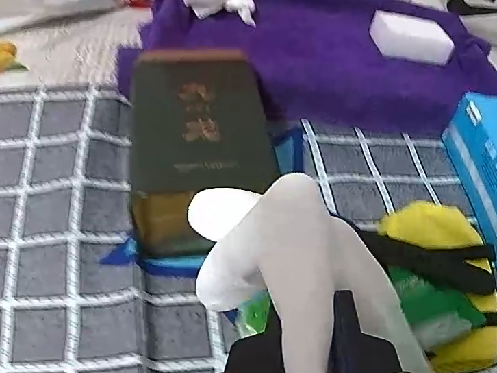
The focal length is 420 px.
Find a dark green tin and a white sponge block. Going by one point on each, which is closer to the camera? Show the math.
Dark green tin: at (194, 138), depth ≈ 21.2 cm
White sponge block: at (409, 35), depth ≈ 40.4 cm
Compare the depths: 21.2 < 40.4
Closer: dark green tin
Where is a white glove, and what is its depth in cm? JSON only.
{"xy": [296, 260], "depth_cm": 10.8}
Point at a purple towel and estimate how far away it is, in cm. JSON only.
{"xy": [316, 56], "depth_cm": 38.9}
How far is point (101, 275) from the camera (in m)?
0.213
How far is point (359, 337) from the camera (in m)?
0.097
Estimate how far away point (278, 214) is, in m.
0.115
